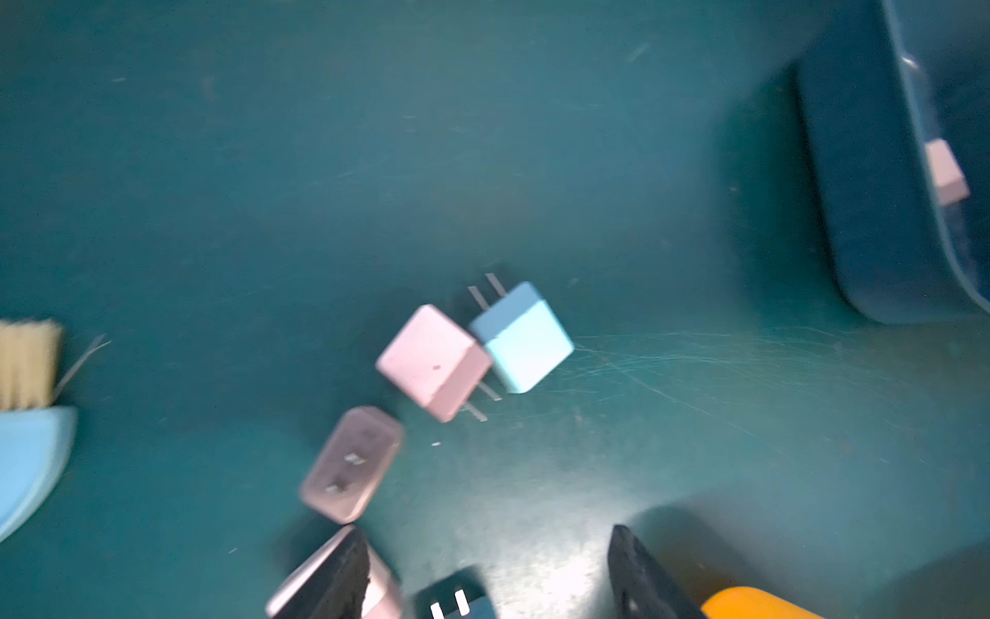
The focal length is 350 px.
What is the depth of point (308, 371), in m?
0.18
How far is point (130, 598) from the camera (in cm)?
15.8
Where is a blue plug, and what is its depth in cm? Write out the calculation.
Location: (522, 338)
Endpoints: (484, 347), (549, 306)
Size in pixels = √((549 - 484)² + (347 - 306)²) = 77 px
True size ≈ 4.1 cm
Depth = focal length × true size / size in pixels = 350 × 4.1 / 77 = 18.6 cm
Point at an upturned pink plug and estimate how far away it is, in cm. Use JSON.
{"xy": [351, 463], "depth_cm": 14.5}
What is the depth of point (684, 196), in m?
0.24
